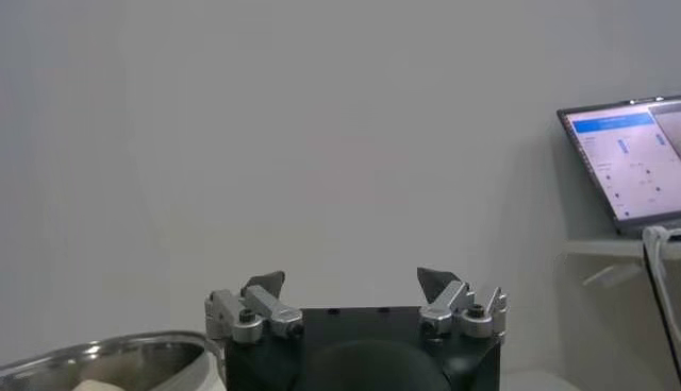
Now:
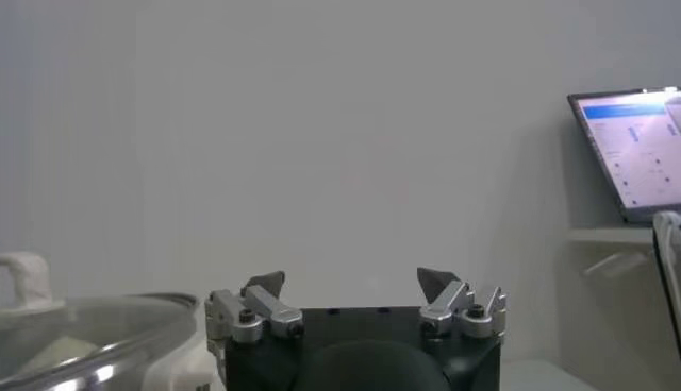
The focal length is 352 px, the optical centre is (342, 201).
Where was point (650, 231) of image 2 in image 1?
[641, 245]
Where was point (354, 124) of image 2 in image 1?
[351, 148]
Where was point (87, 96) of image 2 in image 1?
[94, 132]
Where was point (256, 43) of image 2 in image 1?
[254, 74]
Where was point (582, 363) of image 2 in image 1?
[585, 372]
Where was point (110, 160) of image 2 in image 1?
[117, 194]
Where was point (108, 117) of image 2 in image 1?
[114, 152]
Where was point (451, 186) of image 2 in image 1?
[448, 204]
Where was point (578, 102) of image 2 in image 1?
[567, 117]
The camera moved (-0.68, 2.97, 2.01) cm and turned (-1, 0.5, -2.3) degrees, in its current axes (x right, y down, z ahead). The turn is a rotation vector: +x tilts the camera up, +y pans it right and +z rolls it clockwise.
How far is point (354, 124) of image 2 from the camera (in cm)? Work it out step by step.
Same point in image 1: (351, 148)
Lens distortion: small
Corrected for the turn = (351, 148) rotated by (1, -0.5, 2.3) degrees = (350, 142)
Parallax in y = 142 - 124 = 18 px
Pixels from centre = 142 - 201 = -59 px
Depth = (focal length * move down - pixels from centre * move ahead) / parallax = (352 * 2.97 - (-59) * 2.01) / 18 = (1045.44 - (-118.59)) / 18 = 1164.03 / 18 = 64.7 cm
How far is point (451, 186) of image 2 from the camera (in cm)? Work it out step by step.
Same point in image 1: (448, 204)
Lens distortion: small
Corrected for the turn = (448, 204) rotated by (1, -0.5, 2.3) degrees = (445, 202)
Parallax in y = 202 - 186 = 16 px
Pixels from centre = 202 - 201 = 1 px
Depth = (focal length * move down - pixels from centre * move ahead) / parallax = (352 * 2.97 - 1 * 2.01) / 16 = (1045.44 - 2.01) / 16 = 1043.43 / 16 = 65.2 cm
